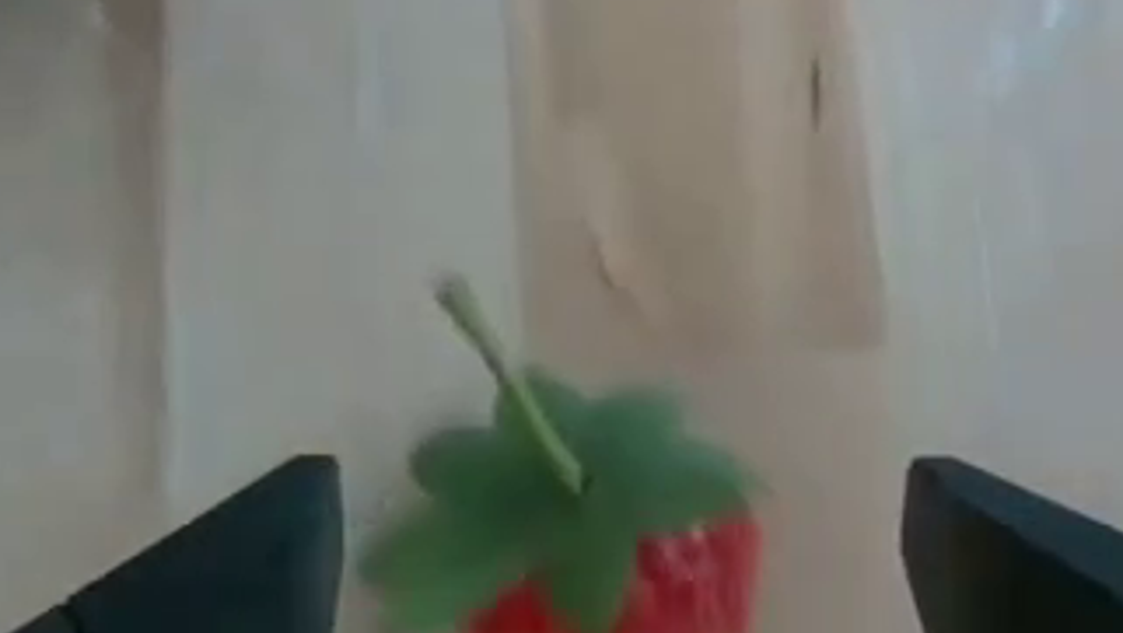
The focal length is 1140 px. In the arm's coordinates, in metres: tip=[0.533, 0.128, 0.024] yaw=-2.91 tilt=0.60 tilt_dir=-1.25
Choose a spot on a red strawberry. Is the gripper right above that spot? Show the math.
Red strawberry: pixel (606, 603)
Spot straight below the gripper: (654, 520)
Error right in the image ≈ -0.005 m
Error up in the image ≈ -0.009 m
Image right, in the arm's axes = (cos(yaw), sin(yaw)) = (cos(-2.91), sin(-2.91)) = (-0.973, -0.230)
Image up, in the arm's axes = (-sin(yaw), cos(yaw)) = (0.230, -0.973)
Move = error right × image right + error up × image up = -0.005 × (-0.973, -0.230) + (-0.009) × (0.230, -0.973) = (0.003, 0.010) m
New position = tip + move = (0.533, 0.128) + (0.003, 0.010) = (0.536, 0.138) m
Length of the move = √(0.003² + 0.010²) = 0.010 m
Lined up (within 0.02 m)? 0.010 < 0.02, so yes
